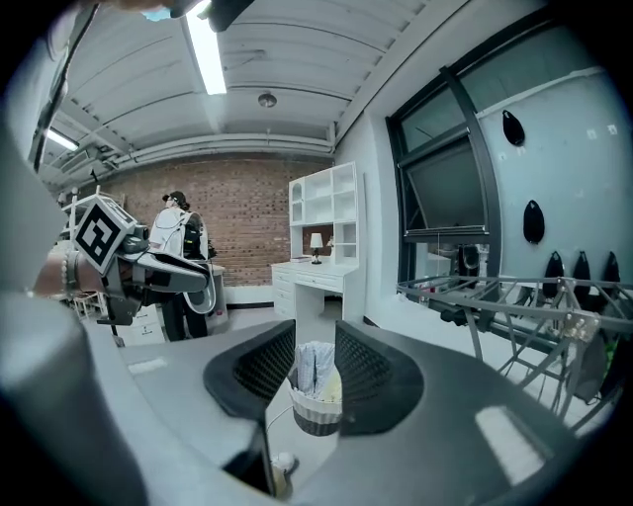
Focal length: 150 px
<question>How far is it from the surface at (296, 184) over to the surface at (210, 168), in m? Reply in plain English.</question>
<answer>The estimated distance from the surface at (210, 168) to the surface at (296, 184) is 1.45 m.</answer>
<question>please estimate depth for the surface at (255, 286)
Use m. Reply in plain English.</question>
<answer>In camera coordinates, the surface at (255, 286) has a depth of 2.21 m.</answer>
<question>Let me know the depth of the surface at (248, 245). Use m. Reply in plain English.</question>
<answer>Measured from the camera, the surface at (248, 245) is 2.16 m away.</answer>
